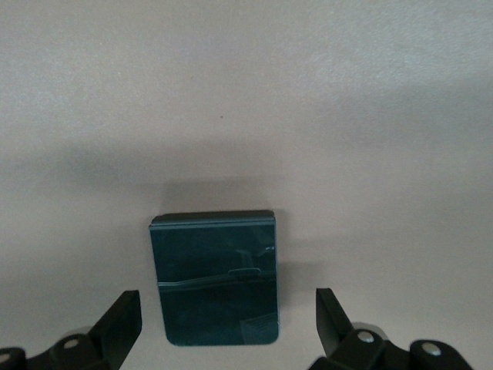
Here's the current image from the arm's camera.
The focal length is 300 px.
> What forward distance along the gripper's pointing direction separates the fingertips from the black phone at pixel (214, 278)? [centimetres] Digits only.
0.7
